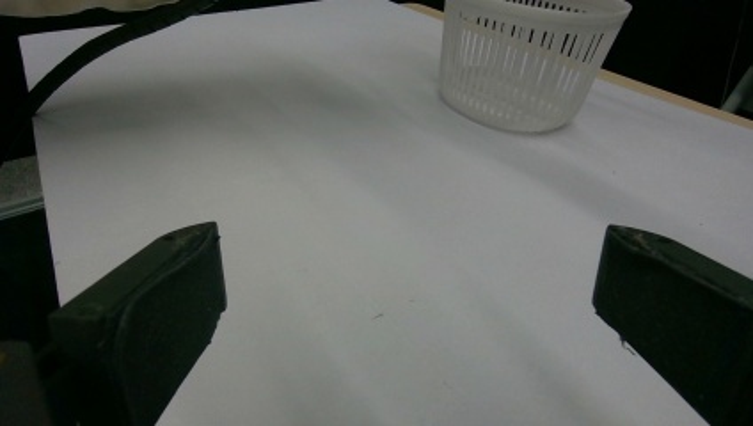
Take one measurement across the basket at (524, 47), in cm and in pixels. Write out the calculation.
Physical size ~ 12.4 cm
Edges: (441, 65), (601, 65)
Size in pixels = 601 - 441 = 160 px
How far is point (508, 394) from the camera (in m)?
0.16
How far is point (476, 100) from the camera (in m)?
0.32
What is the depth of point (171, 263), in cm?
7.0
